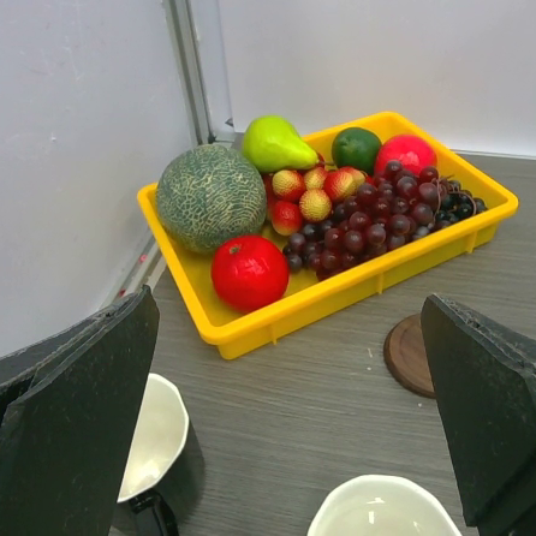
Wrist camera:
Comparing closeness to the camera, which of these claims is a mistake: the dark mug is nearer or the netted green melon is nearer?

The netted green melon is nearer

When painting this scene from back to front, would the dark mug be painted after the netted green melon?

Yes

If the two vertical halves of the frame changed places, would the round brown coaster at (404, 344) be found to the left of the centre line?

Yes

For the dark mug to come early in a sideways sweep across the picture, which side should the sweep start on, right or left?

Left

